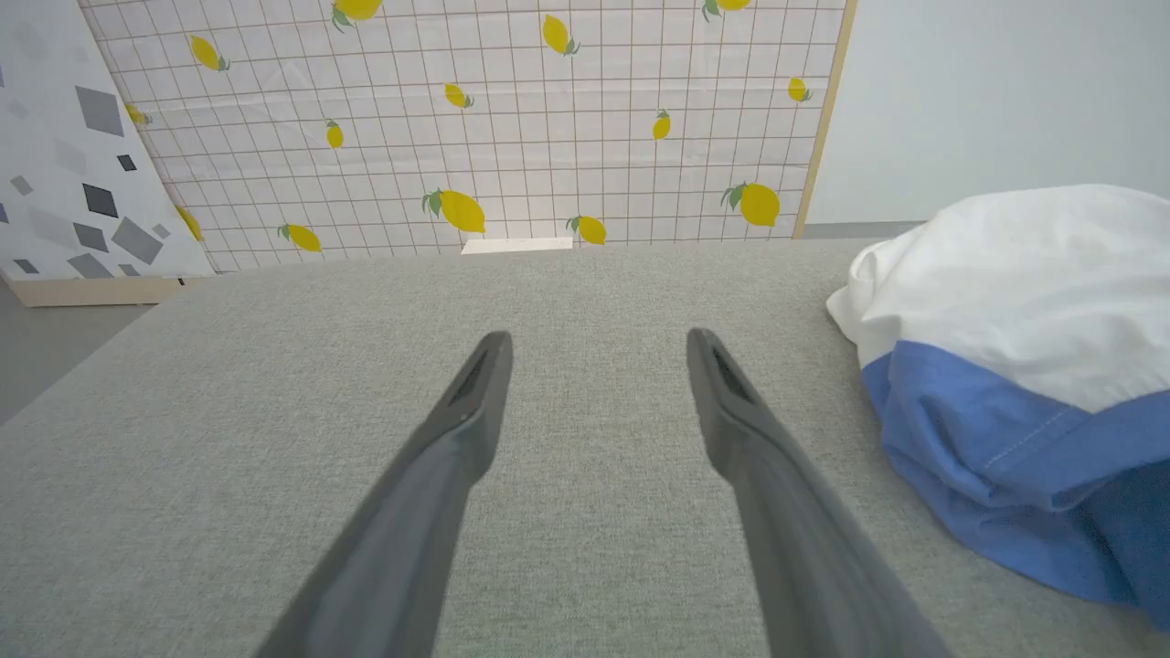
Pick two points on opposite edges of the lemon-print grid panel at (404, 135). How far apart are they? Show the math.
Physical size: about 124.4 cm
Opposite edges: (141, 135), (815, 135)
Apparent size = 815 - 141 = 674 px
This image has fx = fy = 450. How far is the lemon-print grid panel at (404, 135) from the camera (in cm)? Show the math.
Distance from the camera = focal length * physical size / apparent size = 450 * 124.4 / 674 = 83.1 cm
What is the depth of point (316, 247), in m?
0.932
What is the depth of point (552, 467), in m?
0.202
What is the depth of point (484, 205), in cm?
88.3
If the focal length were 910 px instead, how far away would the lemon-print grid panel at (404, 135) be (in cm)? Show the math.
Distance from the camera = focal length * physical size / apparent size = 910 * 124.4 / 674 = 168.0 cm
